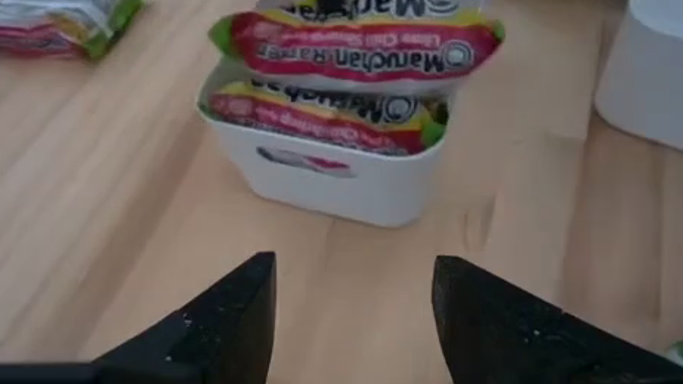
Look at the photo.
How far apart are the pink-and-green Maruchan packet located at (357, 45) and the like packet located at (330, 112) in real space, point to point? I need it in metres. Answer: 0.035m
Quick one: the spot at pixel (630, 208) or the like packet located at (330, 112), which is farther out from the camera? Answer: The spot at pixel (630, 208)
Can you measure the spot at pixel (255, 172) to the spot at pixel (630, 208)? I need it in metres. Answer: 0.227m
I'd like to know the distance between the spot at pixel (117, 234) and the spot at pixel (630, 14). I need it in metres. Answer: 0.343m
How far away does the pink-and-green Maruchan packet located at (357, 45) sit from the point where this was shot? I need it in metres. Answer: 0.235m
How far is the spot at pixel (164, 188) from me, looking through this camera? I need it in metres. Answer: 0.333m
